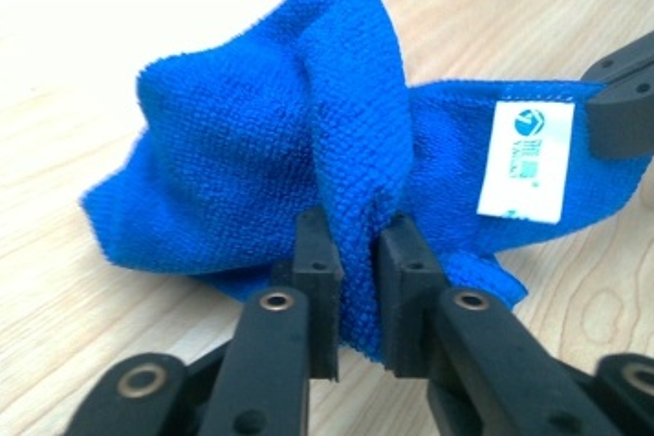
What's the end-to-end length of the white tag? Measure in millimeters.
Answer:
33 millimeters.
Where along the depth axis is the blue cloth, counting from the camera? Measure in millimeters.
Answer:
95 millimeters.
